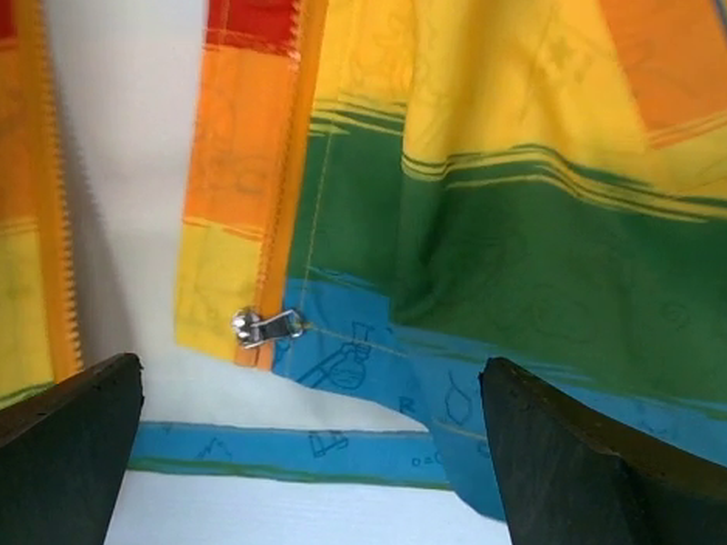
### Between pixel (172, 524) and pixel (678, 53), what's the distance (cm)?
24.6 cm

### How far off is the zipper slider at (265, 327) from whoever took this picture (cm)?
20.9 cm

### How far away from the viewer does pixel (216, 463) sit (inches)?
9.3 in

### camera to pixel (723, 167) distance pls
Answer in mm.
168 mm

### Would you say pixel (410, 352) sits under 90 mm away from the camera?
no

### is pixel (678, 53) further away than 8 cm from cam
yes

